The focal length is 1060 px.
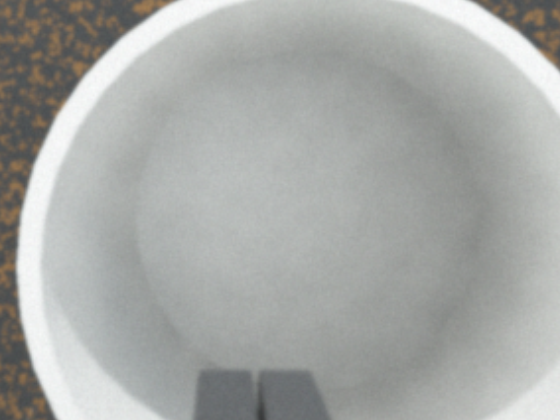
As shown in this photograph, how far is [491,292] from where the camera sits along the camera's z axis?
0.213 m

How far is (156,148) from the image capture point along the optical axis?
235mm

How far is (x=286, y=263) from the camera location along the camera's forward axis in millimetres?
237

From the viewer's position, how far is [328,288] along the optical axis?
0.237 metres

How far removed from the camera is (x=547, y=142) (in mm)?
158

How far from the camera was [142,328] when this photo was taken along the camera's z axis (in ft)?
0.685

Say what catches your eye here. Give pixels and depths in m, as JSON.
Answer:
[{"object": "mug", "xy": [332, 241], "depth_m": 0.236}]

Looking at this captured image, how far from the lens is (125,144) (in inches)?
7.60
